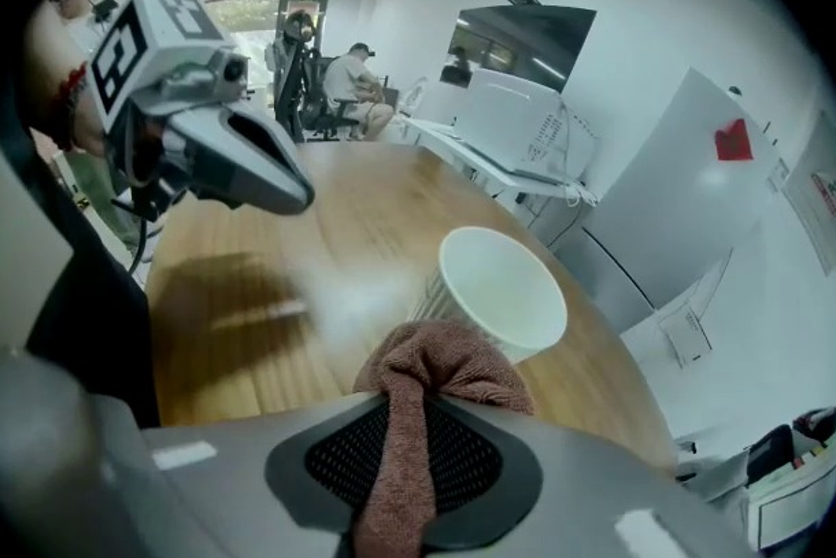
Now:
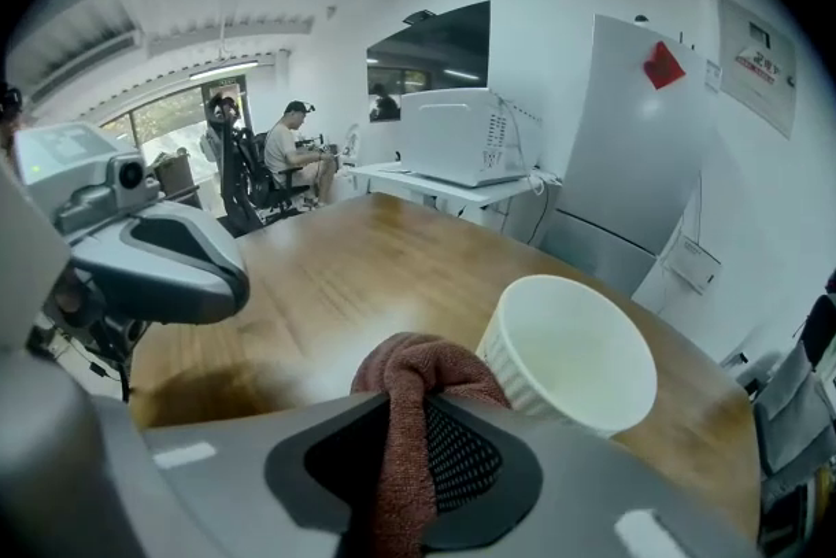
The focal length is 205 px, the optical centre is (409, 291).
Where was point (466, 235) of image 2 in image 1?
[485, 206]
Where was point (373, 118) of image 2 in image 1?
[443, 78]
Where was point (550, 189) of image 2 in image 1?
[584, 207]
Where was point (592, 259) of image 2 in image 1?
[596, 284]
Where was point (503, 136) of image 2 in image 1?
[554, 138]
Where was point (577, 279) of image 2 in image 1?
[563, 276]
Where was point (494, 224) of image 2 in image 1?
[523, 219]
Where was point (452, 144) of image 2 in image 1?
[505, 128]
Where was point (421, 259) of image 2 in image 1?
[439, 209]
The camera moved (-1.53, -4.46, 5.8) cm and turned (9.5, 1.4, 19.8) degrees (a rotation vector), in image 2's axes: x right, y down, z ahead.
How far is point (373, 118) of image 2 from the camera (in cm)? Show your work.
Same point in image 1: (443, 78)
Lens distortion: too large to triangulate
Depth by eye: about 165.0 cm
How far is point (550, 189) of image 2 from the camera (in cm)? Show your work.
Same point in image 1: (584, 207)
Lens distortion: too large to triangulate
Depth by eye: about 82.5 cm
